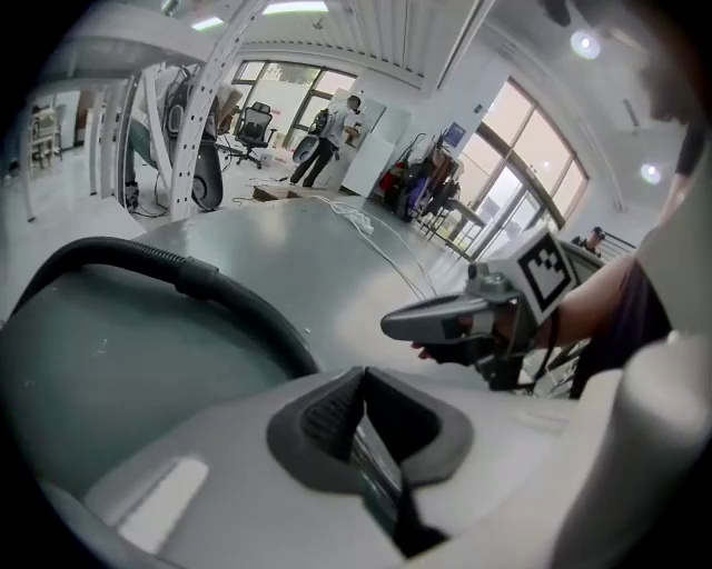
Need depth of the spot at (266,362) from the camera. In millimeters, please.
173 mm
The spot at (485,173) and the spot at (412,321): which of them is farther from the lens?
The spot at (485,173)
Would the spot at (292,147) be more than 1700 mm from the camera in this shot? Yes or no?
Yes
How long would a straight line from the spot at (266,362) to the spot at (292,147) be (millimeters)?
4522 mm
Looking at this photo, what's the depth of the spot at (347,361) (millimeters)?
233 mm
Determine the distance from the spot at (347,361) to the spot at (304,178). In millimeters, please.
3102 mm
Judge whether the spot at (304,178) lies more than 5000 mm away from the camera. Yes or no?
No
